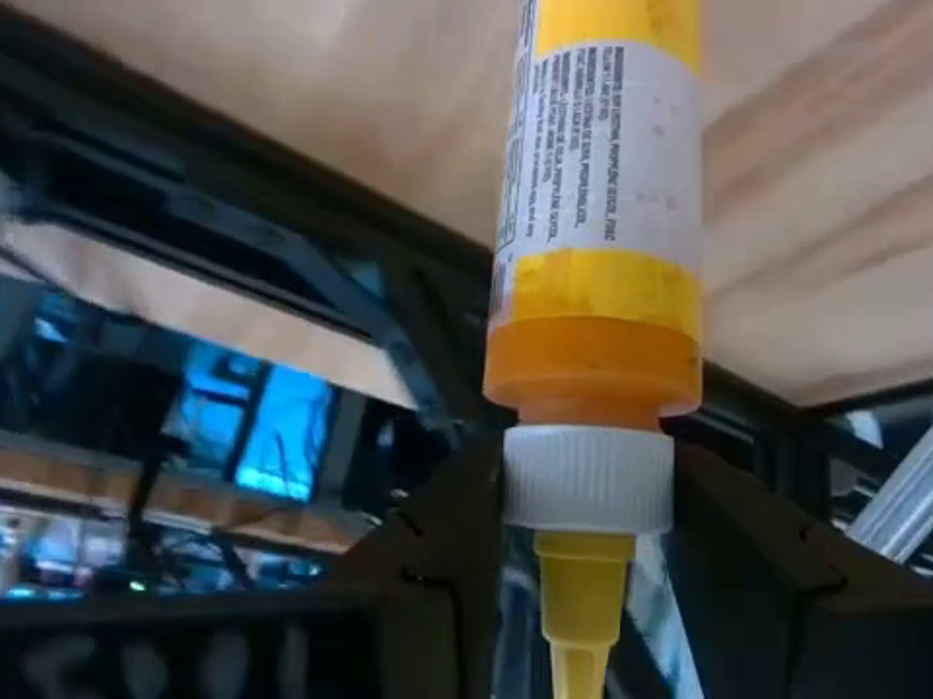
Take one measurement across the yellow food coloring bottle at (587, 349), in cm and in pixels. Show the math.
Actual span ≈ 3.4 cm
Edge pixels: (486, 349), (702, 349)
Span in pixels = 702 - 486 = 216 px
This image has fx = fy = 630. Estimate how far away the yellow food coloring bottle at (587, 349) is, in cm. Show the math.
Distance from the camera = focal length × actual span / span in pixels = 630 × 3.4 / 216 = 9.9 cm
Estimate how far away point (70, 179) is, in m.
0.195
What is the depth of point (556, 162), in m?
0.099
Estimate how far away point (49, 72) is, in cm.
15.8
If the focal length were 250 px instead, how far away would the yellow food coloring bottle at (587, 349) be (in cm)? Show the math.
Distance from the camera = focal length × actual span / span in pixels = 250 × 3.4 / 216 = 3.9 cm
